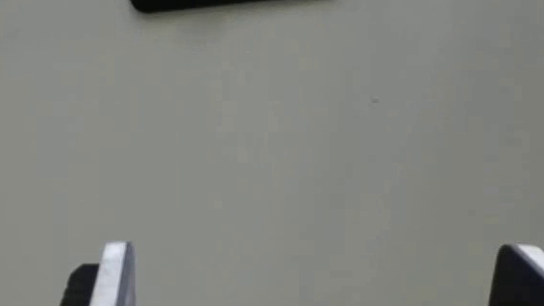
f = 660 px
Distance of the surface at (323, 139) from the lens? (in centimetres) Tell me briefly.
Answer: In this image, the depth of the surface at (323, 139) is roughly 29.3 cm.
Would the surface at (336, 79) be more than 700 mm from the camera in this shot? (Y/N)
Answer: N
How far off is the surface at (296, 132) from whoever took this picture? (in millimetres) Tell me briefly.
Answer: Seen from the camera, the surface at (296, 132) lies at a depth of 295 mm.
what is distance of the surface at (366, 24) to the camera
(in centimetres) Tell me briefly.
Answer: The surface at (366, 24) is at a depth of 26.9 cm.
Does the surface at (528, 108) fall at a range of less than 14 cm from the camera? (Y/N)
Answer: N
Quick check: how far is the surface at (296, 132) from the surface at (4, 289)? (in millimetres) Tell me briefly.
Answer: Between the surface at (296, 132) and the surface at (4, 289), the distance is 218 mm.
